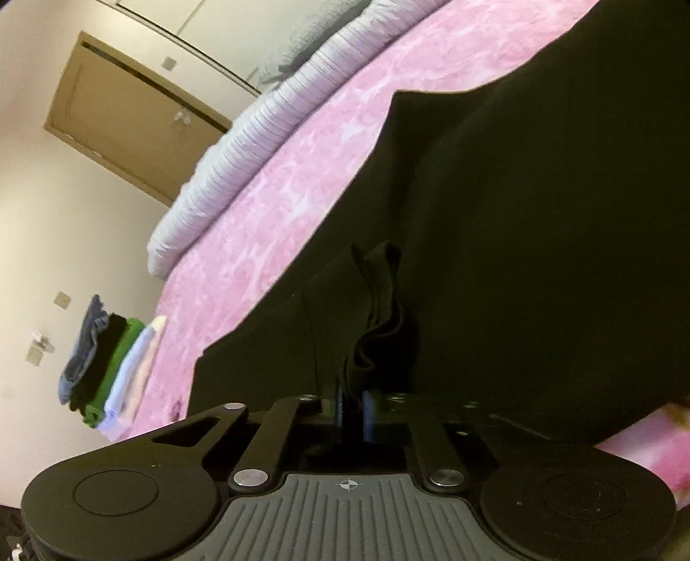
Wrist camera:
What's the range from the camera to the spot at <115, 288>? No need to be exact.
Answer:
142 centimeters
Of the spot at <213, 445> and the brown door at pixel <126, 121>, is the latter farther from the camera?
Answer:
Yes
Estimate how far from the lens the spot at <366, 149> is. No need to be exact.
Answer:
34 centimeters
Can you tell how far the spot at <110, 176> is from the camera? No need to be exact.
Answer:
182 centimeters
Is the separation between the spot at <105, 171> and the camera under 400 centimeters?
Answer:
Yes
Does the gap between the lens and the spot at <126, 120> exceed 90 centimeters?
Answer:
Yes
